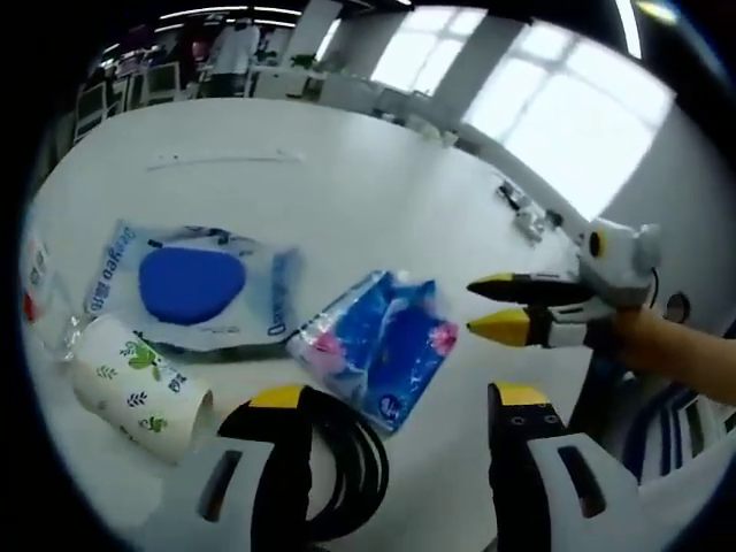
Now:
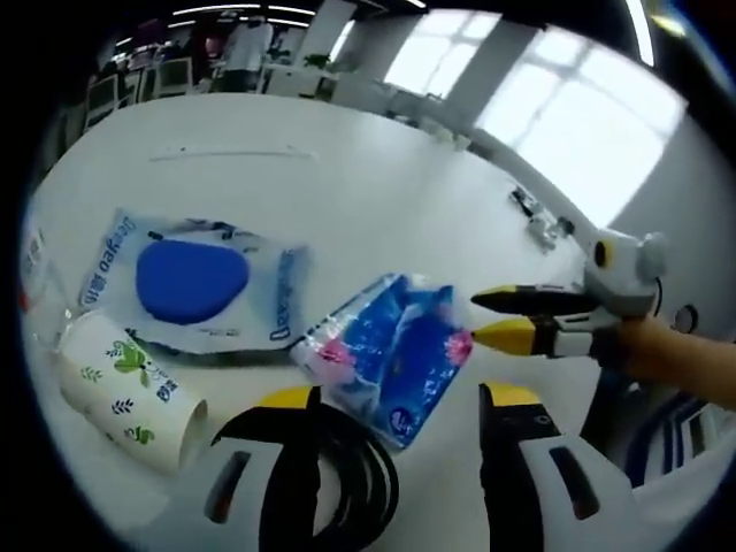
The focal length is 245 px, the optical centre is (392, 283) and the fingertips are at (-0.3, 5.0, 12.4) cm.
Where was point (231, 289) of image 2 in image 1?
[229, 291]
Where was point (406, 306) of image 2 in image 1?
[392, 300]
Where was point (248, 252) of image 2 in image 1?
[244, 255]
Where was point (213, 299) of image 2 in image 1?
[212, 301]
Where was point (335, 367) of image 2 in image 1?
[327, 357]
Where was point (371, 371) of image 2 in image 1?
[360, 360]
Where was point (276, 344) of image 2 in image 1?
[273, 338]
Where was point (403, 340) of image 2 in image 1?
[389, 332]
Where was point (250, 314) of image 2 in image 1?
[248, 313]
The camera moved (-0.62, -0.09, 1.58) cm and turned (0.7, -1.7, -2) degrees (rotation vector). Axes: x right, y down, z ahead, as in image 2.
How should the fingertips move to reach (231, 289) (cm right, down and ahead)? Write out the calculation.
Same point in image 1: (229, 291)
Lens distortion: too large to triangulate
Depth by eye ≈ 15.3 cm
Right of the camera ≈ -12.0 cm
Down from the camera ≈ 0.4 cm
Offset = (right, down, depth) - fingertips = (-12.0, 0.4, 15.3) - (-0.3, 5.0, 12.4) = (-11.7, -4.6, 2.9) cm
Is that point where the fingertips would close? no
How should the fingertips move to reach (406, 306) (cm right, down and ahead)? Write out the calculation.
Same point in image 1: (392, 300)
Lens distortion: small
Corrected for the turn = (392, 300) rotated by (-0.7, 1.7, 2) degrees = (399, 303)
Shift in x = 399 - 406 = -7 px, too small to triangulate
Depth by eye ≈ 20.3 cm
Right of the camera = (x - centre x) × depth / focal length = (406 - 392) × 20.3 / 245 = 1.2 cm
Down from the camera = (y - centre y) × depth / focal length = (306 - 283) × 20.3 / 245 = 1.9 cm
Offset = (right, down, depth) - fingertips = (1.2, 1.9, 20.3) - (-0.3, 5.0, 12.4) = (1.5, -3.1, 7.9) cm
Is that point where the fingertips would close? no
